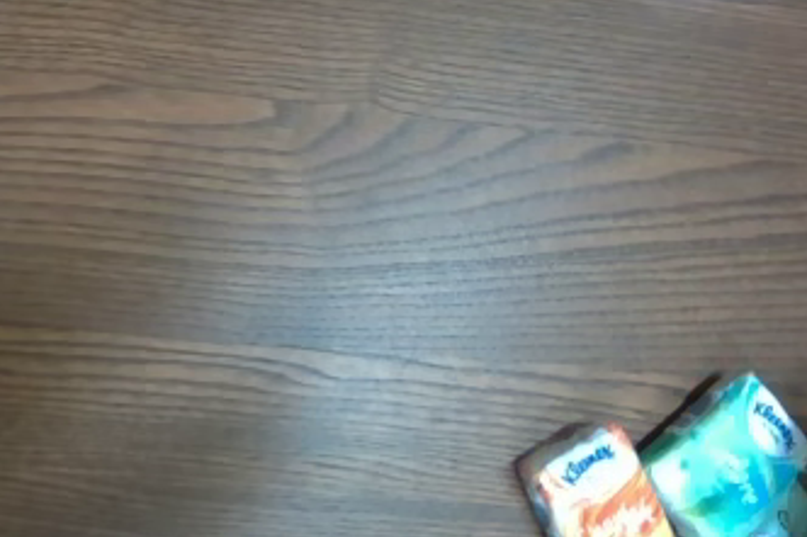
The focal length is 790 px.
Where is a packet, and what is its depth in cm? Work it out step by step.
Pixel: (601, 516)
Opposite edges: (544, 533), (650, 484)
Apparent size = sqrt((650 - 544)**2 + (533 - 484)**2) = 117 px
Real size ~ 5.6 cm
Depth = focal length * real size / apparent size = 790 * 5.6 / 117 = 37.8 cm
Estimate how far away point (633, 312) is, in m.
0.41
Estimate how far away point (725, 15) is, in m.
0.42
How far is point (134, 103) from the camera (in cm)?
38.9
